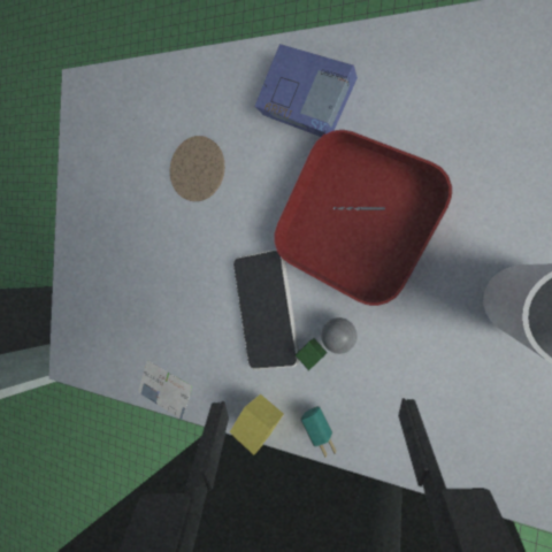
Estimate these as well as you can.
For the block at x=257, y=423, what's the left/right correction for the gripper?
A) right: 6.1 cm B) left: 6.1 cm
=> B)
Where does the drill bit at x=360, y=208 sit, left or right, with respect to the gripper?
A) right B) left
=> A)
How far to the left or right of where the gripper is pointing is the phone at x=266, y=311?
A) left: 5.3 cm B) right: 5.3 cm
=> A)
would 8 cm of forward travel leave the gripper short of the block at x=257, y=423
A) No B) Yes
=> B)
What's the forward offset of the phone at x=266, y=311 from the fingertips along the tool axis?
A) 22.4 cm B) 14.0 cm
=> A)
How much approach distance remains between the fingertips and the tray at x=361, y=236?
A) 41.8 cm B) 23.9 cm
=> B)
